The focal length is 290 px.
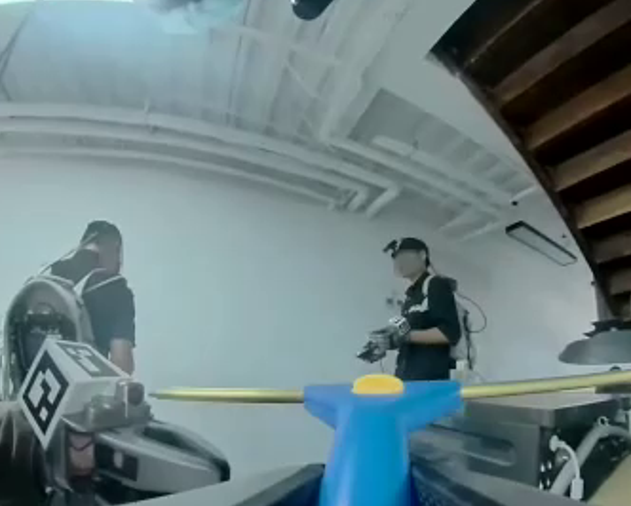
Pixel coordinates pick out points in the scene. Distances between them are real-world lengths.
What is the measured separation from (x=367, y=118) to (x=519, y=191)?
1.44m

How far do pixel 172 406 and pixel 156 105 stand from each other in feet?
6.79

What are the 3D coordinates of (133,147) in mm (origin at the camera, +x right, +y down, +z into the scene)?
(-1262, -769, 1918)

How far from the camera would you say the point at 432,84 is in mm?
1427

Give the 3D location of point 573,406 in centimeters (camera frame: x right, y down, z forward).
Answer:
(45.1, 25.0, 33.0)

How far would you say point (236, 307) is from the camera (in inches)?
75.64

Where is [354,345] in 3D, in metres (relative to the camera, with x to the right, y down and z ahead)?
(0.286, 0.692, 2.073)

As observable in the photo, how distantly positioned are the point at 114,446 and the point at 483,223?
2.97m

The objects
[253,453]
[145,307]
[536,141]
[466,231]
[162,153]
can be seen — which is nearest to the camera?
[536,141]

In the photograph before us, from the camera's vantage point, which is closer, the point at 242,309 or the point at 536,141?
the point at 536,141

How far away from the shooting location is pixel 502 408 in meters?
0.40

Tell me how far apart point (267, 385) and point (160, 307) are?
2.823ft

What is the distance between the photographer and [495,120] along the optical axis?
134.2 cm

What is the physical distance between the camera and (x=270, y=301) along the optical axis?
78.96 inches

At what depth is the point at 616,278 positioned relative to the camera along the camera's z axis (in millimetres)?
1264

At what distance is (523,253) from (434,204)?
1519 millimetres

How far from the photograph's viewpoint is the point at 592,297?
3.42m

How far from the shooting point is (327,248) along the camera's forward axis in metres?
2.29

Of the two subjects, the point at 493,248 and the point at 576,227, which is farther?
the point at 493,248

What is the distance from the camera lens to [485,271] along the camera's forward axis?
9.066ft

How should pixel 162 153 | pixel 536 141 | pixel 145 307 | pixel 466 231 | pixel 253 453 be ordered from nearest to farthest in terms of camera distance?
pixel 536 141 < pixel 253 453 < pixel 145 307 < pixel 162 153 < pixel 466 231

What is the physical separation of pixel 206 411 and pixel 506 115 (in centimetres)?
246.3

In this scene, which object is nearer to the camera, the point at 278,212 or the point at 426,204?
the point at 278,212
